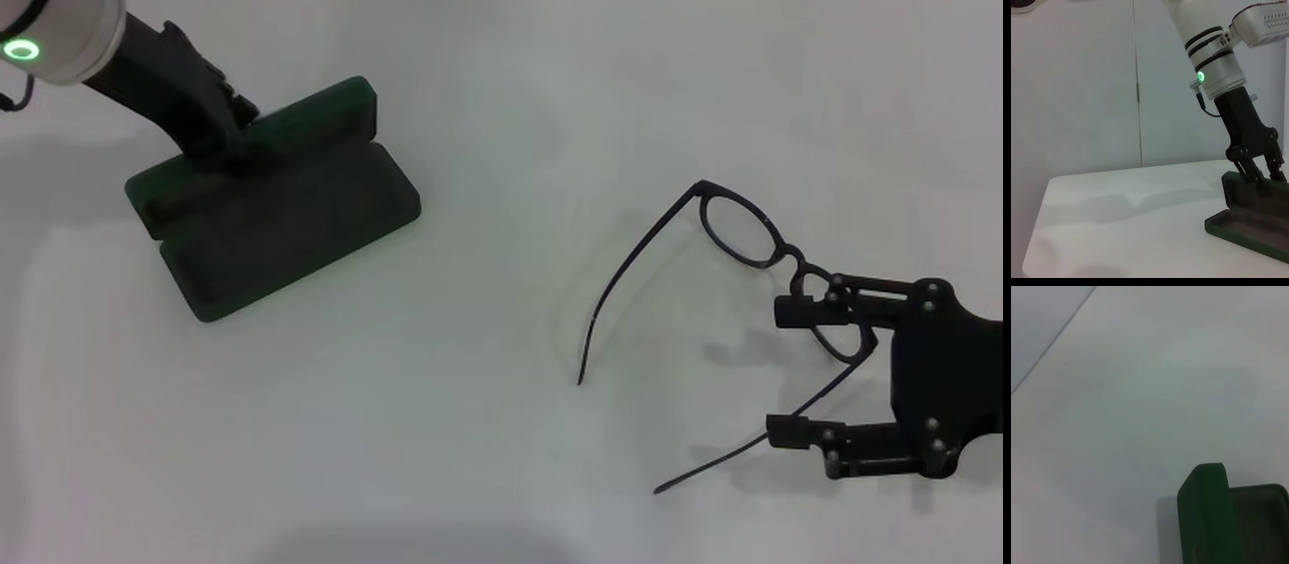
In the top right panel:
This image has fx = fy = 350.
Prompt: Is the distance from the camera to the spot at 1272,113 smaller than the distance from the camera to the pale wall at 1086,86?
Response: no

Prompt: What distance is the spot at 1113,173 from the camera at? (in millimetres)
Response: The camera is 800 mm from the spot at 1113,173.

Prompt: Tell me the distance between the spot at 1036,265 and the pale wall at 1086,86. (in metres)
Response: My estimate is 0.423 m.

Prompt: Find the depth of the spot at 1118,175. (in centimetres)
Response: About 79.0 cm from the camera.

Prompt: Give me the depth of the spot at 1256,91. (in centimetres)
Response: The depth is 88.2 cm.

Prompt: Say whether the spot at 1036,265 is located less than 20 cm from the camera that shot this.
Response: no

